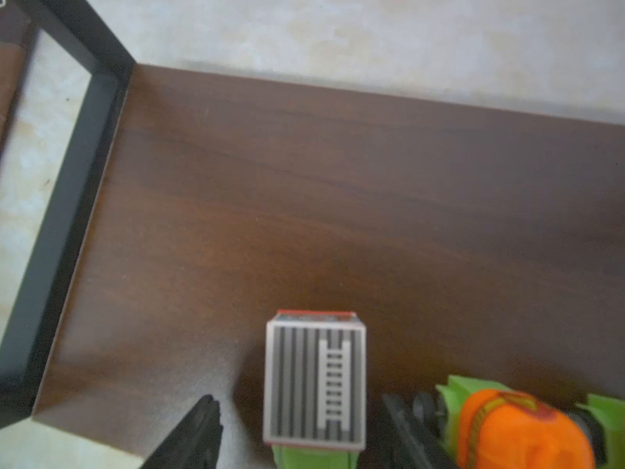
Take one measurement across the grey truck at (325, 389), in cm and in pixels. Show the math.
Real span ≈ 2.7 cm
Endpoints: (264, 389), (365, 389)
Span in the image = 365 - 264 = 101 px
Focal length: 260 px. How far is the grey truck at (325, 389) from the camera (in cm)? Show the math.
Distance = focal length × real span / span in the image = 260 × 2.7 / 101 = 7.0 cm
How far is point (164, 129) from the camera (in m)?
0.126
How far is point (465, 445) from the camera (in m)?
0.073
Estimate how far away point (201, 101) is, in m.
0.127
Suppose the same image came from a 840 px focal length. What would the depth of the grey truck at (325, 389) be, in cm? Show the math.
Distance = focal length × real span / span in the image = 840 × 2.7 / 101 = 22.5 cm
